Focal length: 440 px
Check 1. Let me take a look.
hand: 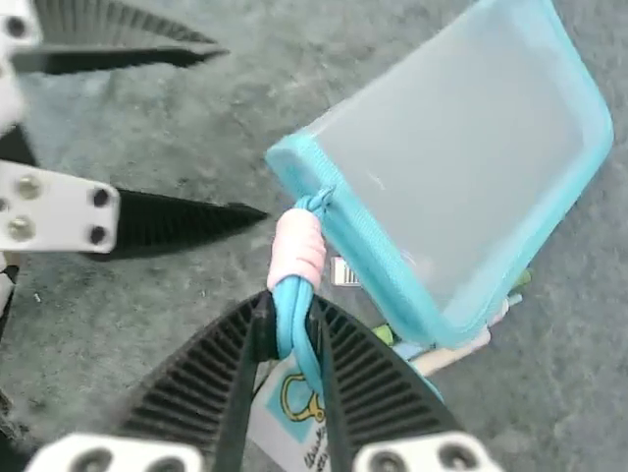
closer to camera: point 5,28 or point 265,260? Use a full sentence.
When point 5,28 and point 265,260 are compared by distance to the camera, the closer is point 5,28.
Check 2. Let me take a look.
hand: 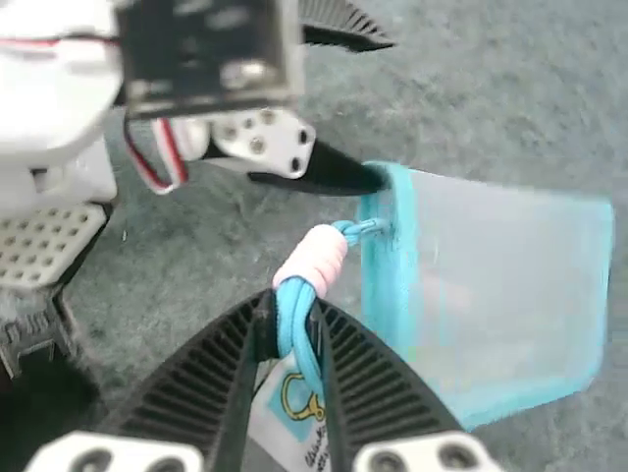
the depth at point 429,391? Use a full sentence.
Point 429,391 lies at roughly 9.2cm from the camera.
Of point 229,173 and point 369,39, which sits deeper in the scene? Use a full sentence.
Comparing point 229,173 with point 369,39, the object at greater depth is point 229,173.
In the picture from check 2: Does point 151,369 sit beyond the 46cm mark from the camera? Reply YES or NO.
NO
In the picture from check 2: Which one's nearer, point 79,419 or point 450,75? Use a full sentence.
Measured from the camera, the closer of point 79,419 and point 450,75 is point 79,419.
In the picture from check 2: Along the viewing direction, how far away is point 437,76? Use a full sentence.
The distance from the camera to point 437,76 comes out to 31.0cm.
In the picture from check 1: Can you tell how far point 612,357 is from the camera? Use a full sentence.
The range from the camera to point 612,357 is 29.9cm.
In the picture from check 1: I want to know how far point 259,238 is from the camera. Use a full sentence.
From the lens, point 259,238 is about 27.1cm away.
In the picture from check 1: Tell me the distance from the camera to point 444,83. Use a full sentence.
The estimated depth of point 444,83 from the camera is 26.7cm.
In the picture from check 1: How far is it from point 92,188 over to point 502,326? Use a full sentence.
The distance of point 92,188 from point 502,326 is about 25.5cm.
